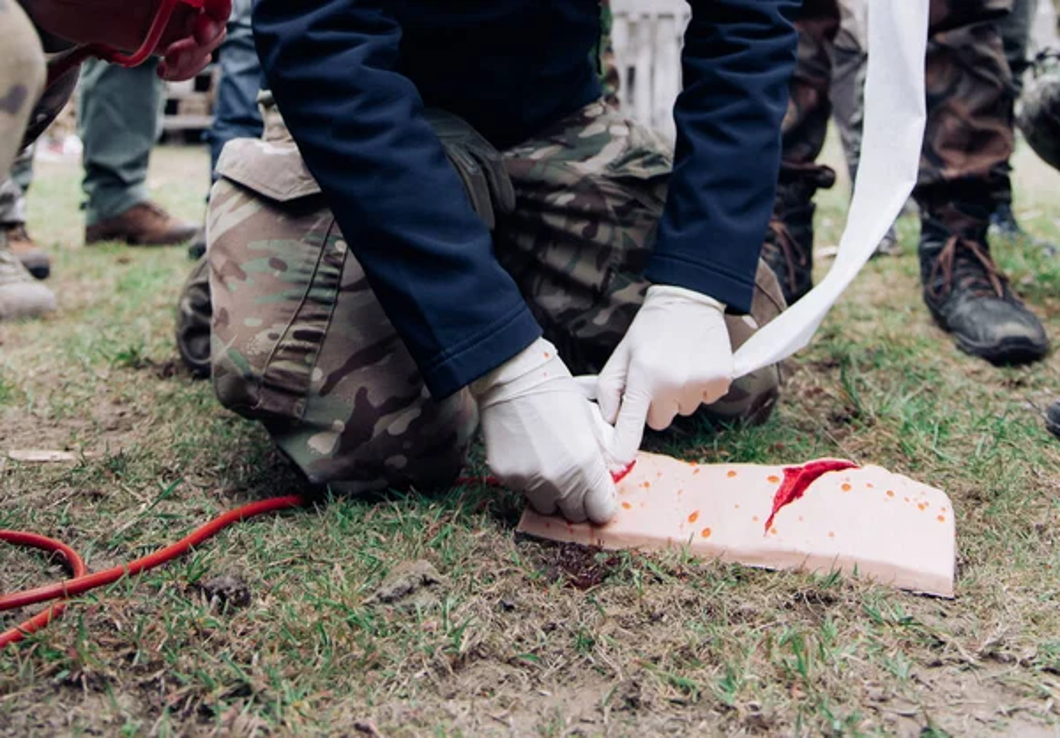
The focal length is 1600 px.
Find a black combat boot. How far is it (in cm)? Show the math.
Location: (974, 290)
Edge pixels: (930, 209), (1018, 362)
Size in pixels = √((1018 − 930)² + (362 − 209)²) = 177 px
Physical size ≈ 24.6 cm
Distance from the camera = focal length × physical size ÷ size in pixels = 1600 × 24.6 ÷ 177 = 222.4 cm
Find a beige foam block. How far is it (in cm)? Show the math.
Location: (795, 535)
Edge pixels: (527, 511), (954, 535)
Size in pixels = √((954 − 527)² + (535 − 511)²) = 428 px
Physical size ≈ 42.1 cm
Distance from the camera = focal length × physical size ÷ size in pixels = 1600 × 42.1 ÷ 428 = 157.4 cm
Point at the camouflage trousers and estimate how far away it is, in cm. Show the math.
Location: (355, 352)
Edge pixels: (212, 346), (764, 267)
Size in pixels = √((764 − 212)² + (346 − 267)²) = 558 px
Physical size ≈ 60.3 cm
Distance from the camera = focal length × physical size ÷ size in pixels = 1600 × 60.3 ÷ 558 = 172.9 cm
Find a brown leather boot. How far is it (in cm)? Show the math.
Location: (142, 228)
Edge pixels: (85, 230), (196, 226)
Size in pixels = √((196 − 85)² + (230 − 226)²) = 111 px
Physical size ≈ 21.3 cm
Distance from the camera = focal length × physical size ÷ size in pixels = 1600 × 21.3 ÷ 111 = 307.0 cm
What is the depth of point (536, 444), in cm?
157.2
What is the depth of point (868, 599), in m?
1.49
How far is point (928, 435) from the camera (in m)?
1.81
